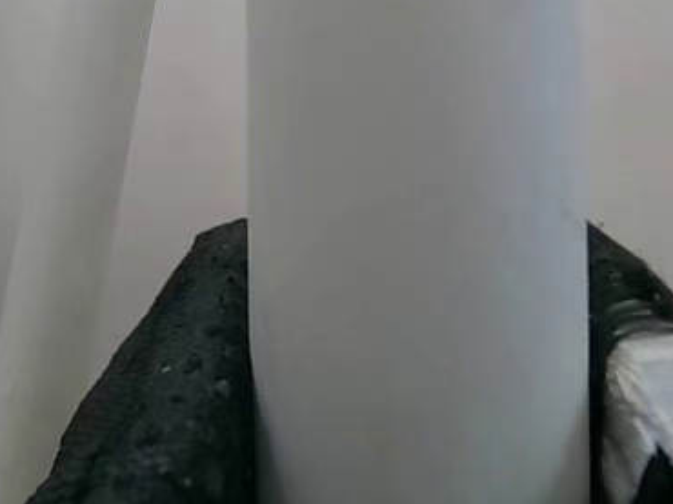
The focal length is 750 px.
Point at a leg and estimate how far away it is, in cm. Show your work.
Pixel: (415, 186)
Endpoints: (249, 173), (576, 165)
Size in the image = sqrt((576 - 249)**2 + (173 - 165)**2) = 327 px
Real size ~ 2.8 cm
Distance from the camera = focal length * real size / size in the image = 750 * 2.8 / 327 = 6.4 cm
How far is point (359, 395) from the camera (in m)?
0.061
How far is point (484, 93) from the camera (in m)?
0.059
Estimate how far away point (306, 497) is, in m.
0.064
